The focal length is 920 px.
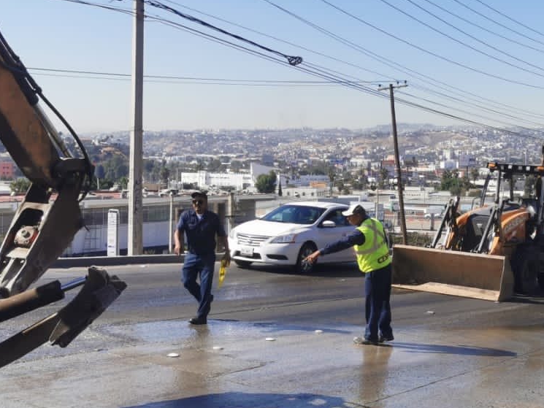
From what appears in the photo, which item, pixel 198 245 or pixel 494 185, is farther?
pixel 494 185

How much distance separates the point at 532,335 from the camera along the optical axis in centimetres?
1297

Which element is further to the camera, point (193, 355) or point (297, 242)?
point (297, 242)

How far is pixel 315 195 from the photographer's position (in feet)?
233

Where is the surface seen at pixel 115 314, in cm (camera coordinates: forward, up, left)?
(1324, -153, 214)

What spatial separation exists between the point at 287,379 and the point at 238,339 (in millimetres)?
2481

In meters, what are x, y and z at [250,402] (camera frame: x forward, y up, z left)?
(8.21, -1.74, 0.18)

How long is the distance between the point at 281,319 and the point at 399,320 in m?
1.90

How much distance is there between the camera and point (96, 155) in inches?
389

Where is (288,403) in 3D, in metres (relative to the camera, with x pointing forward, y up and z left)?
(8.20, -1.76, -0.16)

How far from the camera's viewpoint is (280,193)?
2871 inches

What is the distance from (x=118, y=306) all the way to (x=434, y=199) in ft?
156

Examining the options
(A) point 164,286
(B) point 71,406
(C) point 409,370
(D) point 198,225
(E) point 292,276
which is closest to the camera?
(B) point 71,406

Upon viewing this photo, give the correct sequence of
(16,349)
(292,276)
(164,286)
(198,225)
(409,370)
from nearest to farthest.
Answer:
(16,349) → (409,370) → (198,225) → (164,286) → (292,276)

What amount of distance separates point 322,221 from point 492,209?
403cm

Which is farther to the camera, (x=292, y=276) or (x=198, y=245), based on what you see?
(x=292, y=276)

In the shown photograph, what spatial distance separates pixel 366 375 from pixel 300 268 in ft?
36.4

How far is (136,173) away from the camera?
81.1 feet

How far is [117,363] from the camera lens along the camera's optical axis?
9719mm

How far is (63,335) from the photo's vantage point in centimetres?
697

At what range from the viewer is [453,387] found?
9.17 metres

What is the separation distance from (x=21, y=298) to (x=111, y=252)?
17753 millimetres

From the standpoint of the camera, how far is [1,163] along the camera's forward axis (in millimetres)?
8246
